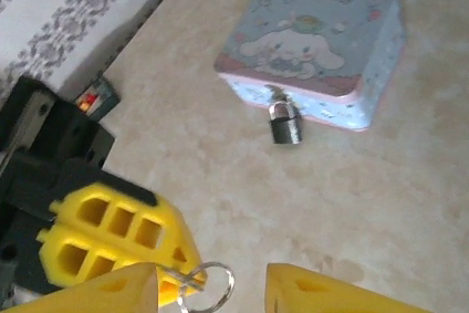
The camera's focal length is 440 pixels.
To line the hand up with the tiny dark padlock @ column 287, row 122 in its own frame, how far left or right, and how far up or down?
Right by 85 millimeters, then down by 135 millimeters
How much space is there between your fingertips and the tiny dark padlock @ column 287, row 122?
About 391 millimeters
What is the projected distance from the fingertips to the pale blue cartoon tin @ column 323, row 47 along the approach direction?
About 357 millimeters
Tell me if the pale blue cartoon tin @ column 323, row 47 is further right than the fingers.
Yes
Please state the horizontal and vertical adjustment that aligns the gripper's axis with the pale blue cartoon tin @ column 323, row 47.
Right by 116 millimeters, then down by 51 millimeters
